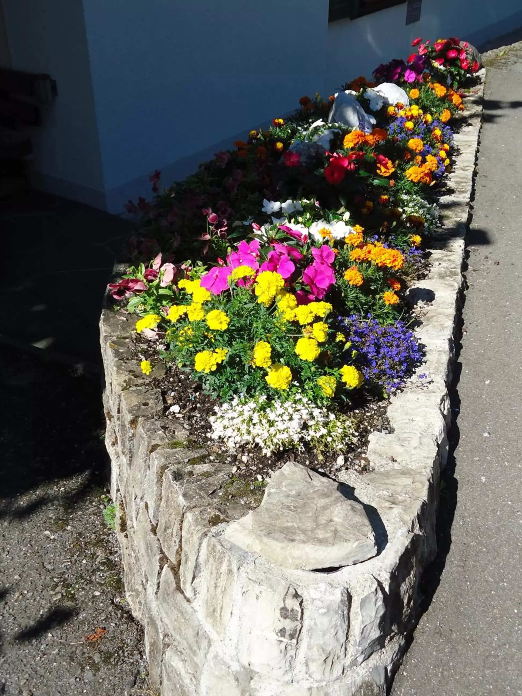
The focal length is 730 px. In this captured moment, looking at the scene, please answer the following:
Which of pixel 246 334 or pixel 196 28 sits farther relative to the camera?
pixel 196 28

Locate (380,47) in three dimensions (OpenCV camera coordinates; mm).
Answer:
(1389, -3490, 8350)

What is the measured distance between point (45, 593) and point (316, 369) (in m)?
1.46

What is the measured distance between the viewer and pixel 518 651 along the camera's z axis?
243 centimetres

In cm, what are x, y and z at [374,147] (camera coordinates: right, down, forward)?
(75, -131, 472)

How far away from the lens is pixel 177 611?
2.33 metres

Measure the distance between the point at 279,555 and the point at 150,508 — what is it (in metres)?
0.63

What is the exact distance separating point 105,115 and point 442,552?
402cm

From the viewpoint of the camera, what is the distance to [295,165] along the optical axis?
4.19 meters

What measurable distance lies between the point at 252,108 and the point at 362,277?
154 inches

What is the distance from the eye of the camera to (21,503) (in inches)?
135

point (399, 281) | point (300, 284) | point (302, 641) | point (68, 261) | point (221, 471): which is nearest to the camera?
point (302, 641)

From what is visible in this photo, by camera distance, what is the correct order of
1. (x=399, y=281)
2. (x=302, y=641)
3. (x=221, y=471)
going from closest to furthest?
(x=302, y=641) < (x=221, y=471) < (x=399, y=281)

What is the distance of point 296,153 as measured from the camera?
441 cm

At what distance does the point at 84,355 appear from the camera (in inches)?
168

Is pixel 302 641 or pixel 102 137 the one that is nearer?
pixel 302 641

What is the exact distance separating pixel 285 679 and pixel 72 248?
387cm

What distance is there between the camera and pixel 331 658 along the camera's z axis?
2.09 metres

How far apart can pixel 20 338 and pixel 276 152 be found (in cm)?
199

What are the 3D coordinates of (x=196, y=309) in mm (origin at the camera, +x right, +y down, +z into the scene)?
(-252, -150, 2820)

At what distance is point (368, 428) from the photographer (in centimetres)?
279

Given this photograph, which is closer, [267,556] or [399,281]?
[267,556]

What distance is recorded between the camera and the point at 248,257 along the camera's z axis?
10.3 feet
